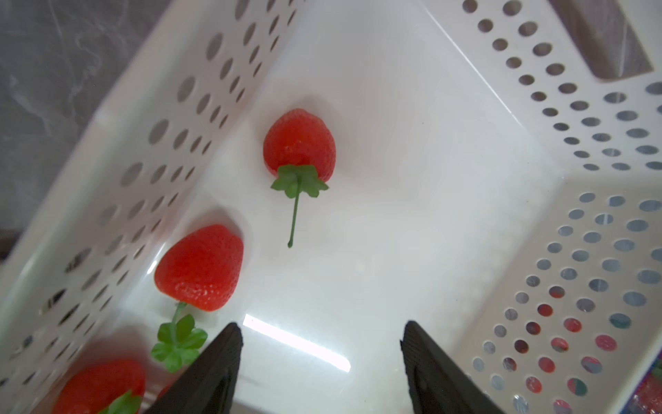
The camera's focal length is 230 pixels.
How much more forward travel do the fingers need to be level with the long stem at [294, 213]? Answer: Roughly 65 mm
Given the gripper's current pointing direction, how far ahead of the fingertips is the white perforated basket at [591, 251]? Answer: Roughly 65 mm
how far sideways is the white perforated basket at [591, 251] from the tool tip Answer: 183 mm to the right
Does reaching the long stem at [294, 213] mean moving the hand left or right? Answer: Left
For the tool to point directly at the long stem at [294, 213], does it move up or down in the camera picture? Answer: Up
